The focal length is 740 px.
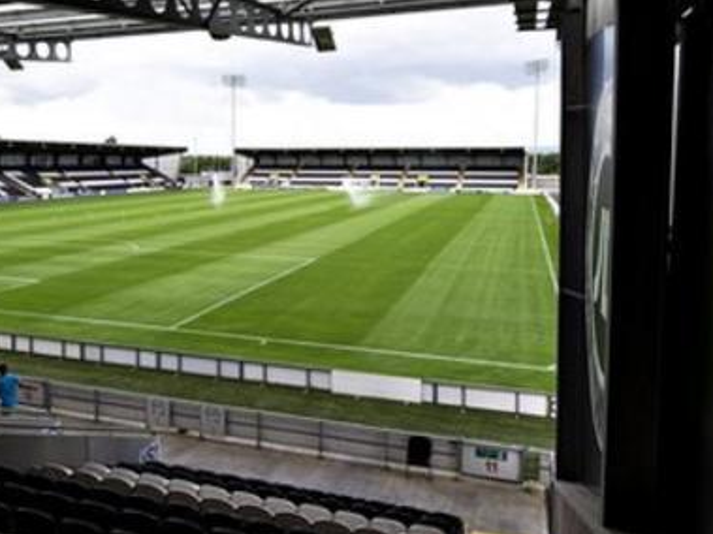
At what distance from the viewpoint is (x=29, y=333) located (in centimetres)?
1937

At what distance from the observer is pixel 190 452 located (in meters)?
12.2

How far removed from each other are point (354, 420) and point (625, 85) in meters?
10.1

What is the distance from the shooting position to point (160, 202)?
6179cm

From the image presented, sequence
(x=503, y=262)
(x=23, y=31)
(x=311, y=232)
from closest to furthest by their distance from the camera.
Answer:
(x=23, y=31) < (x=503, y=262) < (x=311, y=232)

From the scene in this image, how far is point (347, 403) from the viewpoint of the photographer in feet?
48.7

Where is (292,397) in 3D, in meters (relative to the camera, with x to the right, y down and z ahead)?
(-1.33, 2.64, 15.09)

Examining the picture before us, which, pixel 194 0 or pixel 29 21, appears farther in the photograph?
pixel 29 21

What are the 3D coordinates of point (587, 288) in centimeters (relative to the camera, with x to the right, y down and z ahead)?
(232, 21, 759)

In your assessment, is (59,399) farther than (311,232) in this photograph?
No

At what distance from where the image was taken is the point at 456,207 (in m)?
56.6

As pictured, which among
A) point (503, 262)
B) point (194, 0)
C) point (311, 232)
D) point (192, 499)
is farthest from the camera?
point (311, 232)

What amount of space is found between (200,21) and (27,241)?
29.1 m

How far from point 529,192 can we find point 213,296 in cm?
6035

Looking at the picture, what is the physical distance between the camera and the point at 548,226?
44131 mm

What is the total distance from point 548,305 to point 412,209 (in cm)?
3172

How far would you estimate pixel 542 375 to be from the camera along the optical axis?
56.1 ft

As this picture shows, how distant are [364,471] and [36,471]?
4932mm

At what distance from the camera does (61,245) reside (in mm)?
34624

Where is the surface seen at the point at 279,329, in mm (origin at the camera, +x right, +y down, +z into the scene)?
(-2166, 1725, 20414)

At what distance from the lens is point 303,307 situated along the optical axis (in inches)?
901

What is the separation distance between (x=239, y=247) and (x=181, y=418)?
874 inches
